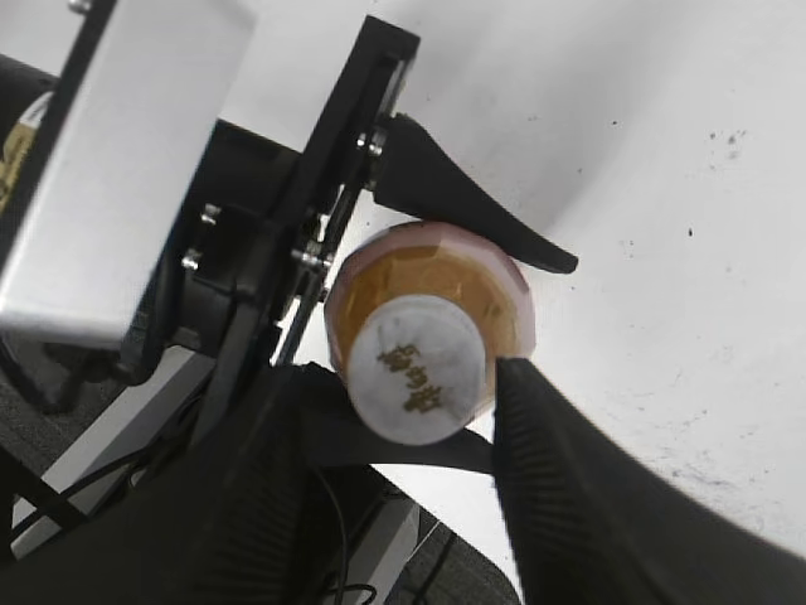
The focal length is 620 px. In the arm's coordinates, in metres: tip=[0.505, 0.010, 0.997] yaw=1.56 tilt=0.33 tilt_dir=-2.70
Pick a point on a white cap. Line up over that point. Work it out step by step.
White cap: at (416, 364)
Where the gripper would land: (401, 405)
Error right in the image ≈ 0.002 m
Error up in the image ≈ 0.008 m
Image right, in the arm's axes = (cos(yaw), sin(yaw)) = (cos(1.56), sin(1.56)) = (0.011, 1.000)
Image up, in the arm's axes = (-sin(yaw), cos(yaw)) = (-1.000, 0.011)
Move = error right × image right + error up × image up = 0.002 × (0.011, 1.000) + 0.008 × (-1.000, 0.011) = (-0.008, 0.002) m
New position = tip + move = (0.505, 0.010) + (-0.008, 0.002) = (0.497, 0.012) m
Distance to move = √((-0.008)² + 0.002²) = 0.008 m
Lined up to begin with (within 0.02 m)? 0.008 < 0.02, so yes
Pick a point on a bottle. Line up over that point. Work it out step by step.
Bottle: at (430, 301)
Where the gripper would land: (401, 405)
Error right in the image ≈ 0.005 m
Error up in the image ≈ 0.020 m
Image right, in the arm's axes = (cos(yaw), sin(yaw)) = (cos(1.56), sin(1.56)) = (0.011, 1.000)
Image up, in the arm's axes = (-sin(yaw), cos(yaw)) = (-1.000, 0.011)
Move = error right × image right + error up × image up = 0.005 × (0.011, 1.000) + 0.020 × (-1.000, 0.011) = (-0.020, 0.005) m
New position = tip + move = (0.505, 0.010) + (-0.020, 0.005) = (0.485, 0.015) m
Distance to move = √((-0.020)² + 0.005²) = 0.021 m
Lined up to begin with (within 0.02 m)? 0.021 ≥ 0.02, so no
